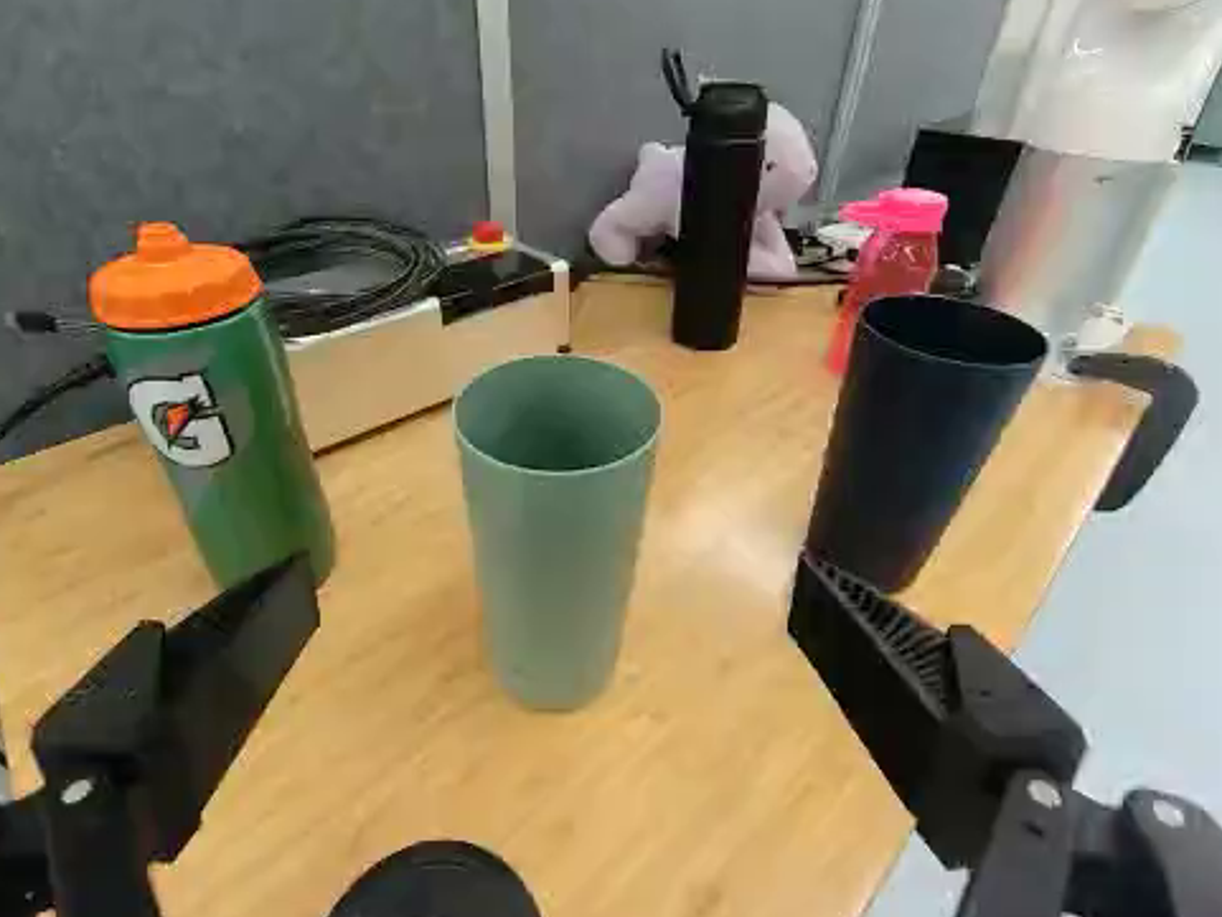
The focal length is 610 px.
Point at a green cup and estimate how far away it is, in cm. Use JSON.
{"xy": [555, 532], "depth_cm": 23.2}
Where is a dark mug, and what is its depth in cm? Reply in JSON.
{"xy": [913, 440], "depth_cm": 31.1}
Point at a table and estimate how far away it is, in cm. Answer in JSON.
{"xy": [661, 839], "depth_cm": 26.6}
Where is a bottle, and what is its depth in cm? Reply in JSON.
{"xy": [242, 440], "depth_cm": 30.0}
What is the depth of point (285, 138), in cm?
54.7
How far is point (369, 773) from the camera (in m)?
0.288
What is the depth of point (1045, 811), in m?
0.099
